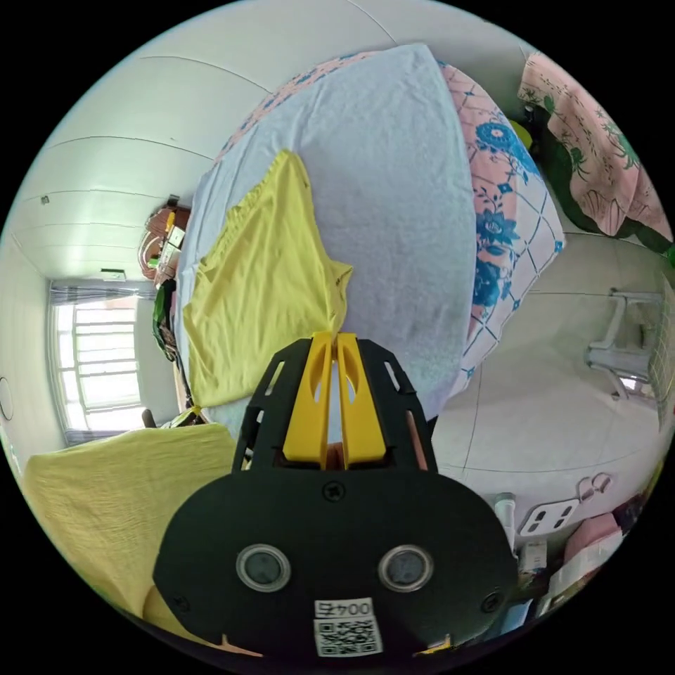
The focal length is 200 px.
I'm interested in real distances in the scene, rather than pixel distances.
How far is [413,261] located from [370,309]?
0.078 metres

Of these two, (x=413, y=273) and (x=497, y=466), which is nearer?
(x=413, y=273)

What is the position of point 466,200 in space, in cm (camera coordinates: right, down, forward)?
(14.2, -15.7, 15.8)

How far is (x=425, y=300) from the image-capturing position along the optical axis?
0.200 m

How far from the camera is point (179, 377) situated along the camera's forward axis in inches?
86.89

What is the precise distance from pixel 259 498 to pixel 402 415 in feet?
0.187

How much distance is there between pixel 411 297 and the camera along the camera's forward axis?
0.689ft

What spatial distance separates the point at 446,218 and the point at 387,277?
0.329 feet

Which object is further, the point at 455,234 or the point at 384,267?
the point at 384,267

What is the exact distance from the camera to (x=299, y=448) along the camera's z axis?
6.1 cm

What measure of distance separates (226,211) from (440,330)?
72.1 centimetres

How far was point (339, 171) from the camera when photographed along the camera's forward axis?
0.254m

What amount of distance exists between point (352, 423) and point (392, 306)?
0.592 feet

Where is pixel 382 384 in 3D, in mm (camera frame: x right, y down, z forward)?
(19, 19, 83)

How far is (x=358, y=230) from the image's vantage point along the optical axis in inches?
9.58

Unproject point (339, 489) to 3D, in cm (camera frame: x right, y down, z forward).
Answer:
(0.0, 4.1, 4.6)

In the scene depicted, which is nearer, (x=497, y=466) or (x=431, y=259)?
(x=431, y=259)

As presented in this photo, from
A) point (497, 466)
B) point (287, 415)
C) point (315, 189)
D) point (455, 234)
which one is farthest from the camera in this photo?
point (497, 466)

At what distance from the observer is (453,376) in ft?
0.622

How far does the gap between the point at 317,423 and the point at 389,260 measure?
0.211m

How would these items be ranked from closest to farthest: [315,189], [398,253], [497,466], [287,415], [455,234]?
[287,415]
[455,234]
[398,253]
[315,189]
[497,466]

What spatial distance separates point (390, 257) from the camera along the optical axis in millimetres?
221

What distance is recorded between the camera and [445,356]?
19.0 centimetres
